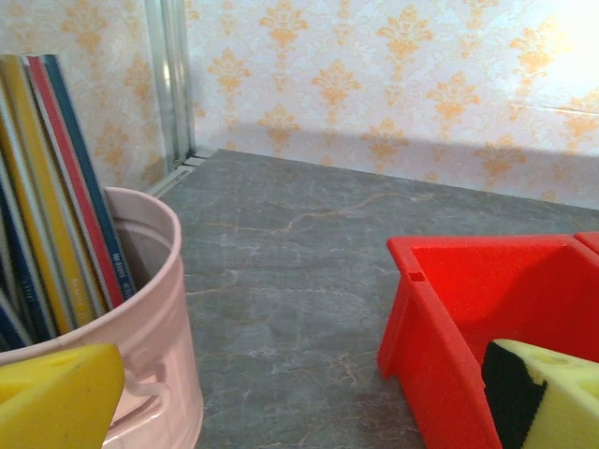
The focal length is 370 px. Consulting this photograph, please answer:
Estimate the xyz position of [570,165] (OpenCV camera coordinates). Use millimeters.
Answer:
(329, -72, 435)

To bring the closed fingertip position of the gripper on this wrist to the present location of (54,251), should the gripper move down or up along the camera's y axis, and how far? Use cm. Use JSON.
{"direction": "up", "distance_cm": 2.4}

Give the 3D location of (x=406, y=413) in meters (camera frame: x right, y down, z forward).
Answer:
(0.062, 0.106, 0.204)

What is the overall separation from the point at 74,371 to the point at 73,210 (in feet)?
0.312

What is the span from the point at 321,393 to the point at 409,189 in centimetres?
29.4

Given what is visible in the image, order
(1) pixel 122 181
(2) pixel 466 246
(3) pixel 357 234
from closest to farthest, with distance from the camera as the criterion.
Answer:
(2) pixel 466 246
(3) pixel 357 234
(1) pixel 122 181

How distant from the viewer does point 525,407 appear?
7.7 cm

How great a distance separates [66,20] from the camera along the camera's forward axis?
33.0 centimetres

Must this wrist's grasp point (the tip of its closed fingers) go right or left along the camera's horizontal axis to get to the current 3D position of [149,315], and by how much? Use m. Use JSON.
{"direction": "left", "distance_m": 0.049}

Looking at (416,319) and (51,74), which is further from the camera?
(416,319)

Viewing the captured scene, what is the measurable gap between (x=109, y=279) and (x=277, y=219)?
0.723 ft

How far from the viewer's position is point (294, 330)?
25.0cm

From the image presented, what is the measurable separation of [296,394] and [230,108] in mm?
405

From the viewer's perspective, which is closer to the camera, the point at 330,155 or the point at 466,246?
the point at 466,246

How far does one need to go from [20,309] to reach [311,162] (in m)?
0.415

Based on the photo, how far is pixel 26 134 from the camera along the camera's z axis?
141 mm

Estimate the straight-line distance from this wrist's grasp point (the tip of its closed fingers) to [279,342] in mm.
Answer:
154

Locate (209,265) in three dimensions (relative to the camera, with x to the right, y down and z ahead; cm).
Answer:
(-7.1, 3.3, 30.3)

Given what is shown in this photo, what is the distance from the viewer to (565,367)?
74mm

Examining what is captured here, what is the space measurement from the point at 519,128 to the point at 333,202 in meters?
0.241

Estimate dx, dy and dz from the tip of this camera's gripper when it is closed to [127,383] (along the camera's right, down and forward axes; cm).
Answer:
(-5.8, 1.9, 2.9)

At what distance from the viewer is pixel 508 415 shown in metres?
0.083

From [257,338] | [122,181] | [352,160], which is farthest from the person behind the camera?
[352,160]

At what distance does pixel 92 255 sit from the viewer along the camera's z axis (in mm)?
156

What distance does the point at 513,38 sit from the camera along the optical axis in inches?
15.28

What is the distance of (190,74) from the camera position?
19.65 inches

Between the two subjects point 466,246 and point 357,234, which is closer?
point 466,246
